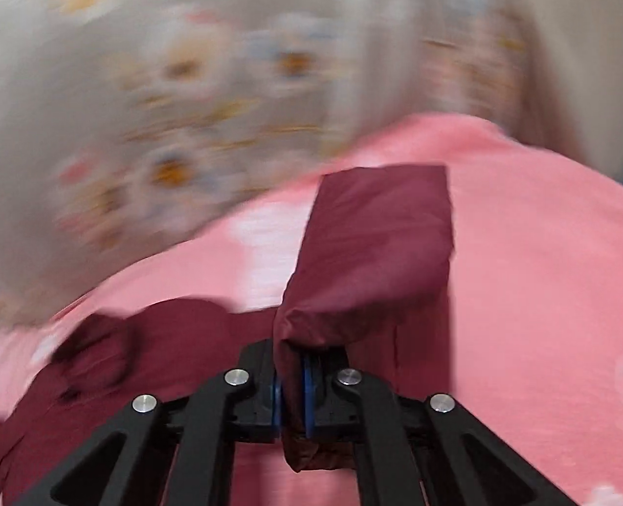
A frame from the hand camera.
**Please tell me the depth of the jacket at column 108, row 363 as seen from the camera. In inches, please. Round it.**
15 inches.

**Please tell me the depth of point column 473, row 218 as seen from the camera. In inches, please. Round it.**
15 inches.

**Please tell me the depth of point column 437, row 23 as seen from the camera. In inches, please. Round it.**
17 inches.

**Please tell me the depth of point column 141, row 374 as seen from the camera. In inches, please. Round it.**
13 inches.

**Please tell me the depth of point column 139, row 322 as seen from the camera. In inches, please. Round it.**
16 inches.

